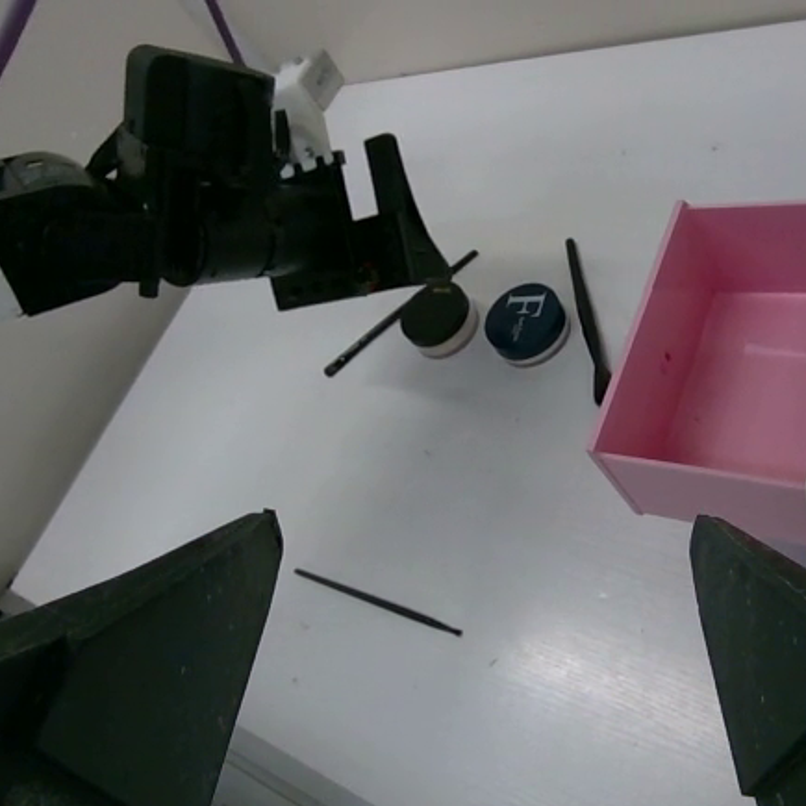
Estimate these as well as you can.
Input: With pixel x increasing to the right, is the image centre's x minus the pink drawer seen at (721, 388)'s x-coordinate negative or positive?
A) positive
B) negative
Output: B
Input: Should the operator aim the camera further right or left to push the pink drawer seen at (721, 388) out of the frame sooner?
A) right
B) left
Output: B
